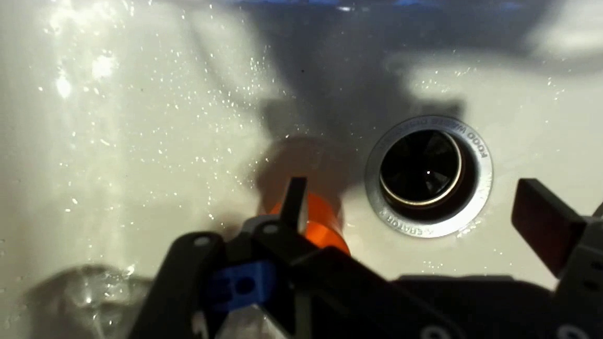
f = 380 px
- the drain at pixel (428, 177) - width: 0.112 m.
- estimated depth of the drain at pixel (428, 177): 0.354 m.
